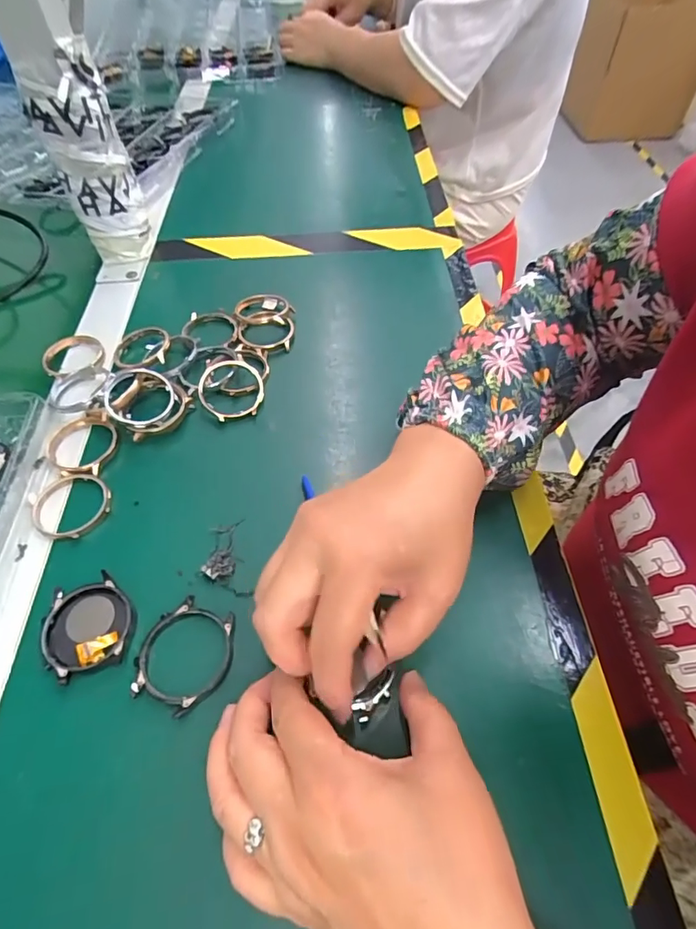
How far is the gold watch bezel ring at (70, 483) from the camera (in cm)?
30.4
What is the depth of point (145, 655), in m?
0.247
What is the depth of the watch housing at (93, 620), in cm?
25.7
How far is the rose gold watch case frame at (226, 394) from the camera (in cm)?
35.3
